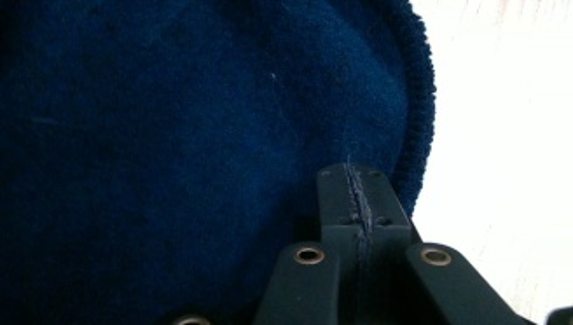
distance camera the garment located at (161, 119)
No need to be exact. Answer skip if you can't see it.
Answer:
Close to 4 inches.
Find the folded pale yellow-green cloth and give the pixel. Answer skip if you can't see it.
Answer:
skip
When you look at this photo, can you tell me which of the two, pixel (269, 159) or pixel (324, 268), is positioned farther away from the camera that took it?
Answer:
Pixel (269, 159) is the more distant one.
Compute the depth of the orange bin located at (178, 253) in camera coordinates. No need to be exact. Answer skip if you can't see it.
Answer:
skip
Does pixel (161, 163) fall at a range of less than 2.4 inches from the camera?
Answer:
no
